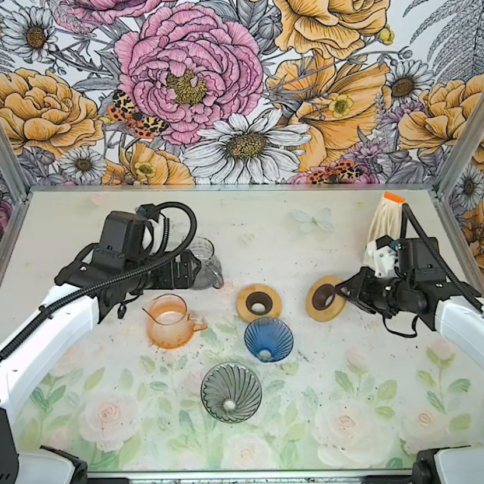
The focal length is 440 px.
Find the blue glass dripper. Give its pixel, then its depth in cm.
(263, 336), 90.9 cm
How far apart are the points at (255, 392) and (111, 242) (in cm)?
39.3
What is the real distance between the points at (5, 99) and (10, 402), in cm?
84.0
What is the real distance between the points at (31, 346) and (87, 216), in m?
0.723
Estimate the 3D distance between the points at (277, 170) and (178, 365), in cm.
60.9
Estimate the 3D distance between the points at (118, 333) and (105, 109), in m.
0.538
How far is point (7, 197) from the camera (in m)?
1.220
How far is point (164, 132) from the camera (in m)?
1.138
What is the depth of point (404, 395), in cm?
87.7
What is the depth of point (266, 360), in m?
0.915
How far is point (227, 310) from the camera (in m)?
0.995
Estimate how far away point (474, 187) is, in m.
1.140
